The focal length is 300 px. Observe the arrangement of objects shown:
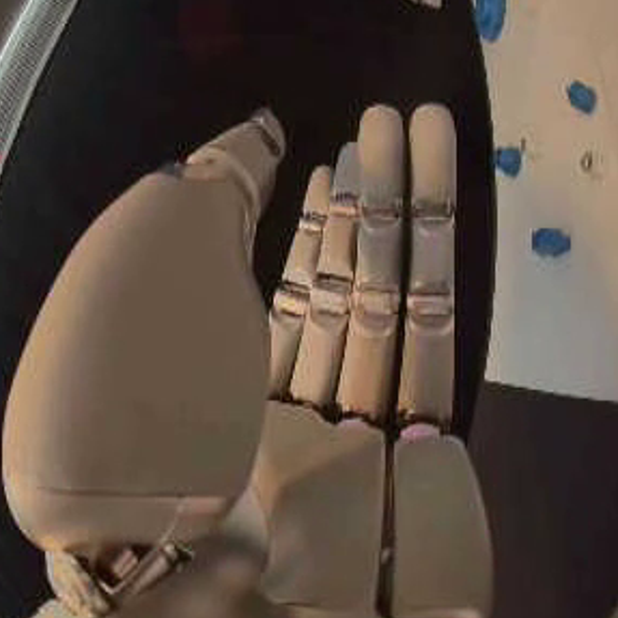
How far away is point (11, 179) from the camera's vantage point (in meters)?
0.614

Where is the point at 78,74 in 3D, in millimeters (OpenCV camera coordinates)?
(-769, -628, 627)

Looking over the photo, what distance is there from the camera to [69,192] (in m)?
0.600

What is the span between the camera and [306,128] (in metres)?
0.585

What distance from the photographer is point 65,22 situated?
654mm

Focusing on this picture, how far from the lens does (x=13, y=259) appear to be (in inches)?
23.22

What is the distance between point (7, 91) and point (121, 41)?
0.547 meters

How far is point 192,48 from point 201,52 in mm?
37

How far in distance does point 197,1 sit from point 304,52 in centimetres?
40.9

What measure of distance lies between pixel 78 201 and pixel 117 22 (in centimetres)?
57.4

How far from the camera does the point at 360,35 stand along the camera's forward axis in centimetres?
58.3

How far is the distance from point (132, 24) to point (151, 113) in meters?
0.370

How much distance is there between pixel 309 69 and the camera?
589 millimetres

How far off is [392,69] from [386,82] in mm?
42

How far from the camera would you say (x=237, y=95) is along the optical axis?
0.596m

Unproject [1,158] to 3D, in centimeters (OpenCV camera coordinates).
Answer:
(-113.3, -39.9, 59.6)

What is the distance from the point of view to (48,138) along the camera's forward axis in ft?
2.022

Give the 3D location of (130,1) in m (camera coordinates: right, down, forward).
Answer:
(-0.595, -0.871, 0.635)
